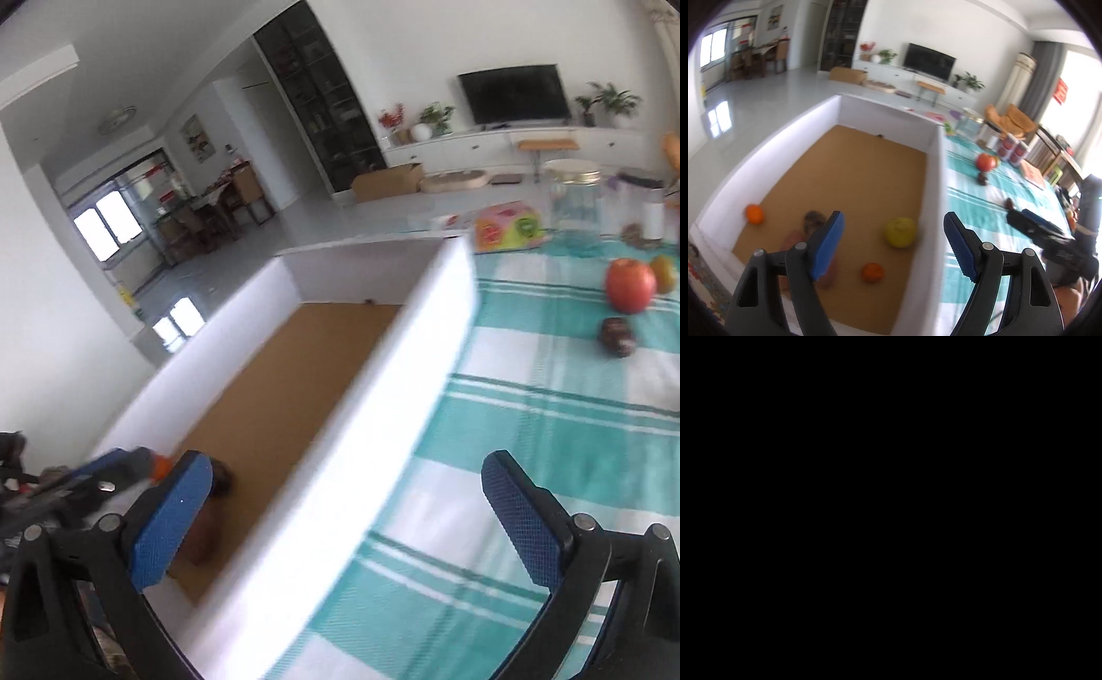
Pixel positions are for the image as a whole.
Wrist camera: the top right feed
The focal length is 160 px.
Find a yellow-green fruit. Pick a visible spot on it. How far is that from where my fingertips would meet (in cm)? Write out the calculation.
Where the fingertips would meet: at (892, 212), depth ≈ 13.1 cm
Yellow-green fruit: at (901, 232), depth ≈ 21.4 cm
Ahead = object depth - fingertip depth = 21.4 - 13.1 = 8.3 cm
Right of the fingertips ≈ 1.2 cm
Down from the fingertips ≈ 5.2 cm
Distance = √(ahead² + right² + down²) = √(8.3² + 1.2² + 5.2²) = 9.9 cm
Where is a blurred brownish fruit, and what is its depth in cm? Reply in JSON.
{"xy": [812, 219], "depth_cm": 21.3}
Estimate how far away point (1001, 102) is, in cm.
216.0
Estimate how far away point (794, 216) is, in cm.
22.1
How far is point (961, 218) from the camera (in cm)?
31.7
